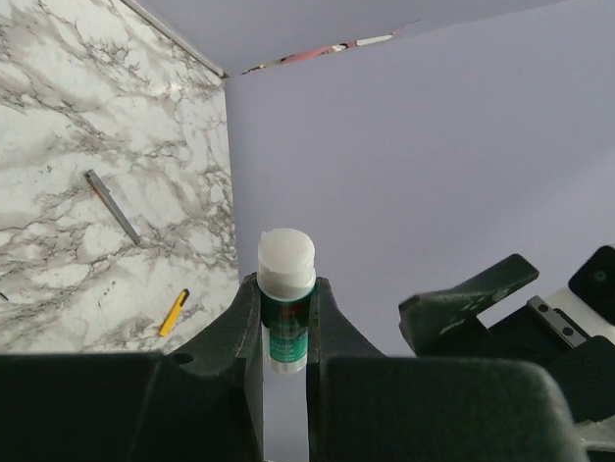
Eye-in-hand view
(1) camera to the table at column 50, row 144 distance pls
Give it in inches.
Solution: ~17.9 in
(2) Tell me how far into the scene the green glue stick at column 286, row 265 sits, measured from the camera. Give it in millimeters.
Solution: ~116 mm
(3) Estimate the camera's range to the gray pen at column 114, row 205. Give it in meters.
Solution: ~0.534 m
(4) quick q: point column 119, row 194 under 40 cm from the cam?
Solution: no
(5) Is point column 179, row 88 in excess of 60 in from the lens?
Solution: no
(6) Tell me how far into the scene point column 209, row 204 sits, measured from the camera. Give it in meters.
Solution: ~0.787 m
